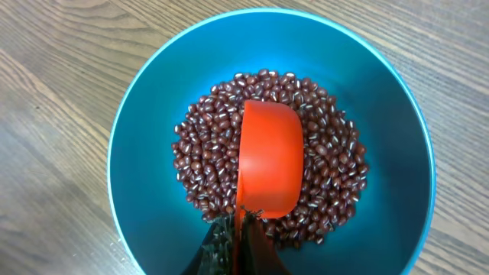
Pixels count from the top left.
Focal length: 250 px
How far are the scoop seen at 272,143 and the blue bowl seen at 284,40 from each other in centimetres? The distance is about 6.9 cm.
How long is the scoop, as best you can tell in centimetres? Around 5.6 cm, longest side.
